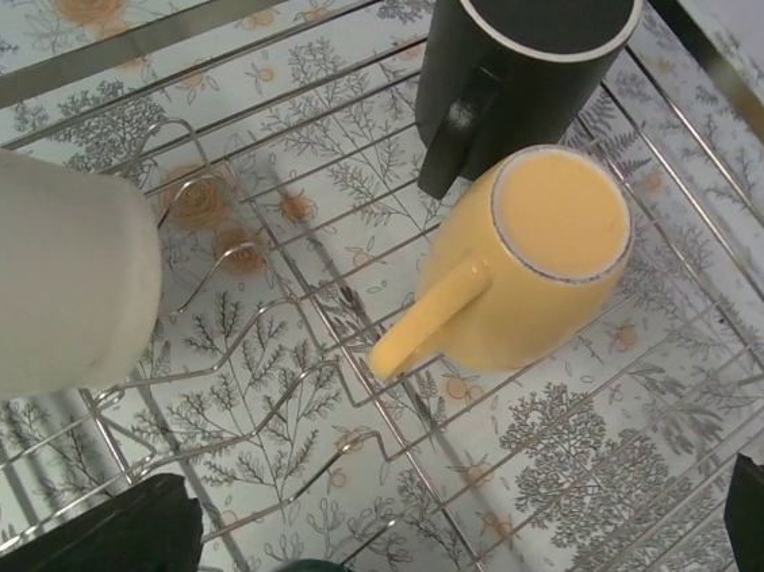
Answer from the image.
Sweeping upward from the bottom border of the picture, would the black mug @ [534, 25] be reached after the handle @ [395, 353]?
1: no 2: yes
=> 2
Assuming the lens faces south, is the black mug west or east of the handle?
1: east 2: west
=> 2
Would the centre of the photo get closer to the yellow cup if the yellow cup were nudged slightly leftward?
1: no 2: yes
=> 2
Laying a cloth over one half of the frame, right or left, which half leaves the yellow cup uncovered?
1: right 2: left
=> 2
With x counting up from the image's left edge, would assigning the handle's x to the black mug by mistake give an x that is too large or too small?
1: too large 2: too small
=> 2
